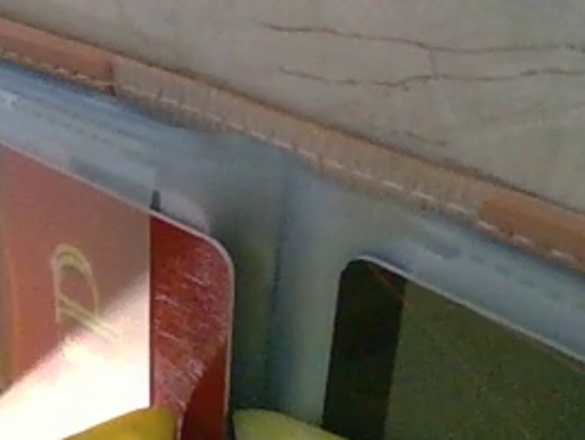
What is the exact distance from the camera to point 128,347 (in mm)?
97

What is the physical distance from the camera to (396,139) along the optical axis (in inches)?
3.10

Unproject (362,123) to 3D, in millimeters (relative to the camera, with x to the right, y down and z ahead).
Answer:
(6, -9, 80)

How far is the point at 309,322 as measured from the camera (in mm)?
86

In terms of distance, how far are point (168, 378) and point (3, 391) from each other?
0.115ft

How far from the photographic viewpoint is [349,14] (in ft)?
0.25

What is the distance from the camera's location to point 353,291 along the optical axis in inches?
3.23

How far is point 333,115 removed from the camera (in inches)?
3.22

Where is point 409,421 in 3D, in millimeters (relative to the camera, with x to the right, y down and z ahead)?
(10, 18, 82)

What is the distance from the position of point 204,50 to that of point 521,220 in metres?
0.04

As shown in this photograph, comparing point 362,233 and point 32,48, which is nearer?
point 362,233

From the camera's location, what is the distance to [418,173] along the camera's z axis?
0.253ft

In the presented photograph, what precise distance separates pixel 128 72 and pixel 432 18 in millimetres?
37

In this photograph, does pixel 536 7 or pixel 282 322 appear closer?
pixel 536 7

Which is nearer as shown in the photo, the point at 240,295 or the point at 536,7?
the point at 536,7

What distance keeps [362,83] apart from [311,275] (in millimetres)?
19

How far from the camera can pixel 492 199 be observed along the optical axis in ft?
0.24

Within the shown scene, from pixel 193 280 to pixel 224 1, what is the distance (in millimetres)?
28

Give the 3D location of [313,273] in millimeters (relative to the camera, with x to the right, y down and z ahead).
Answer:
(2, 5, 85)

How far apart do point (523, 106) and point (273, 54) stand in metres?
0.03

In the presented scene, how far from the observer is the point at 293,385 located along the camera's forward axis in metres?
0.09
